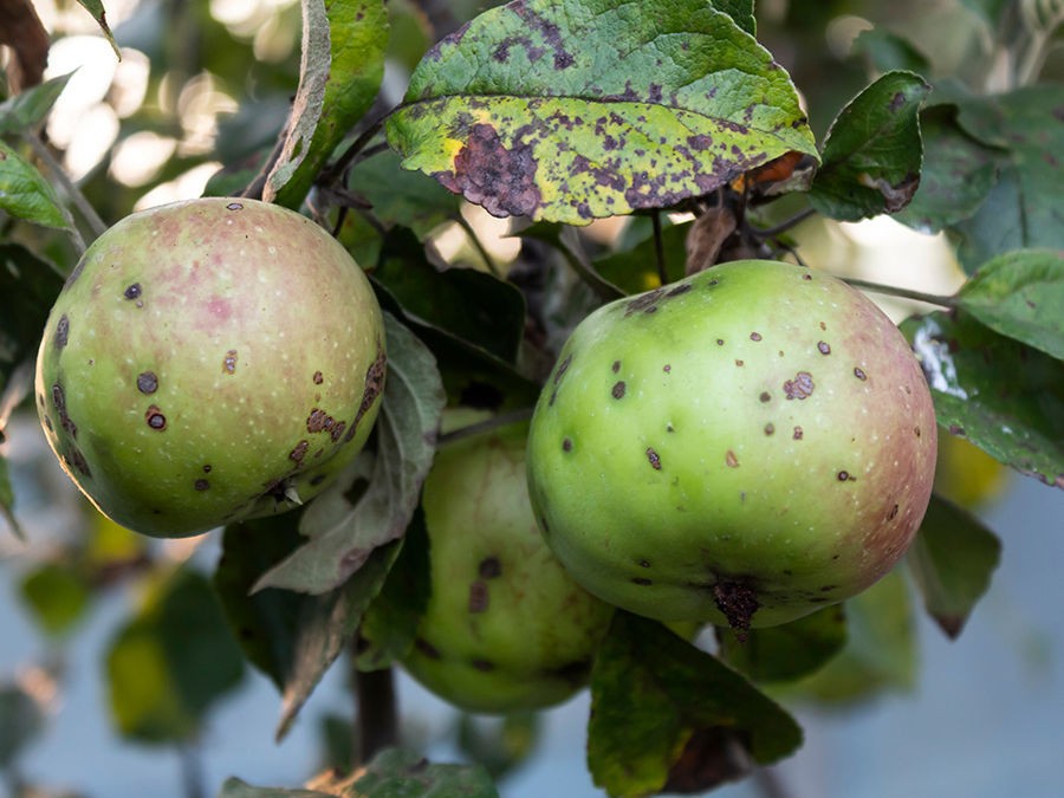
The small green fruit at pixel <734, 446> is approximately 6.4 centimeters in width.
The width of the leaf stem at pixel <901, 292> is 0.2 centimeters.
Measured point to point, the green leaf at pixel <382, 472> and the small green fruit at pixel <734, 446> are 7.6 centimeters apart.
